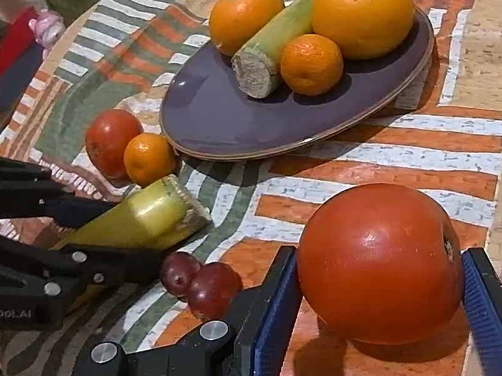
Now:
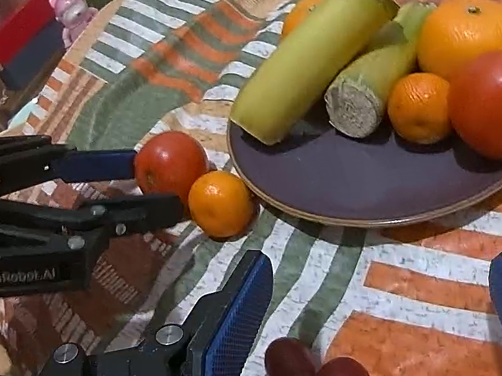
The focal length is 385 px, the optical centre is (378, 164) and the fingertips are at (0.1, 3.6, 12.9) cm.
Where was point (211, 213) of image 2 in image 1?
[139, 165]
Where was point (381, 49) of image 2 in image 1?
[280, 22]
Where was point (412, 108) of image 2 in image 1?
[295, 63]
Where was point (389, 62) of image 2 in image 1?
[284, 31]
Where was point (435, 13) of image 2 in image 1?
out of view
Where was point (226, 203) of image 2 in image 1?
[151, 157]
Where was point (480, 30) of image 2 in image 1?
out of view
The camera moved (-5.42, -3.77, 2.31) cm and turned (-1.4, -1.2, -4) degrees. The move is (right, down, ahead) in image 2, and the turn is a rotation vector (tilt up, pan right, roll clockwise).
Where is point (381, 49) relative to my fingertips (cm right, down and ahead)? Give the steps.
Same point in image 1: (280, 22)
Lens distortion: too large to triangulate
Depth by eye ≈ 21.0 cm
Right of the camera ≈ 0.2 cm
Down from the camera ≈ -6.5 cm
From the fingertips = (right, down, depth) − fingertips = (0.2, -6.5, 21.0) − (0.1, 3.6, 12.9) = (0.1, -10.1, 8.1) cm
If I closed now, would that point be between the fingertips? no
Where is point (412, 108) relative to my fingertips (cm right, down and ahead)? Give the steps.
Same point in image 1: (295, 63)
Lens distortion: small
With the camera's turn undone = (295, 63) rotated by (1.4, 1.2, 4) degrees = (310, 48)
Disparity in x = 310 − 412 = -102 px
Pixels from centre = 310 − 378 = -68 px
Depth = (focal length × move right − pixels from centre × move ahead) ÷ disparity = (385 × (-5.42) − (-68) × 2.31) ÷ (-102) = (-2086.7 − (-157.08)) ÷ (-102) = -1929.62 ÷ (-102) = 18.9 cm
Right of the camera = (x − centre x) × depth ÷ focal length = (412 − 378) × 18.9 ÷ 385 = 1.7 cm
Down from the camera = (y − centre y) × depth ÷ focal length = (108 − 164) × 18.9 ÷ 385 = -2.7 cm
From the fingertips = (right, down, depth) − fingertips = (1.7, -2.7, 18.9) − (0.1, 3.6, 12.9) = (1.6, -6.3, 6.0) cm
If I closed now, would that point be between the fingertips? no
